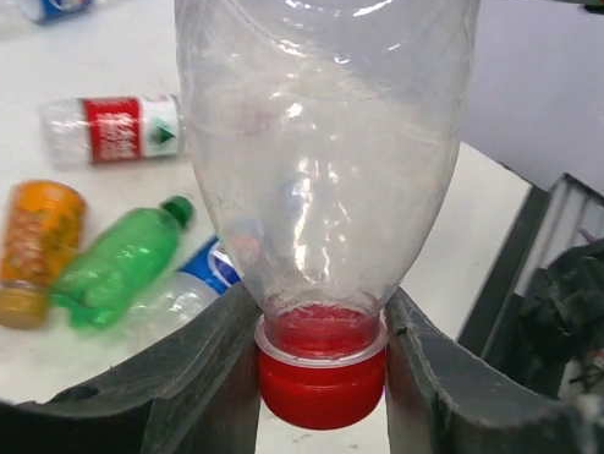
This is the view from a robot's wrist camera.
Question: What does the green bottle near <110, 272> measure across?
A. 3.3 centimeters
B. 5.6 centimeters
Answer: B.

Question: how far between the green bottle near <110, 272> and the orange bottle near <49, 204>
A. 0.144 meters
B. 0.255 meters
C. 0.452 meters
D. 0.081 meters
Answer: D.

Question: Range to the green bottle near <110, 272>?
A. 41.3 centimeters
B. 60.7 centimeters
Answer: A.

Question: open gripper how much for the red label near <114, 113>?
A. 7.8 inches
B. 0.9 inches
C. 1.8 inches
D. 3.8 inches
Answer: C.

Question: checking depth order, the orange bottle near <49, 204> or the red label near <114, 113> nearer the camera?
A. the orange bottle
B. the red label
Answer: A.

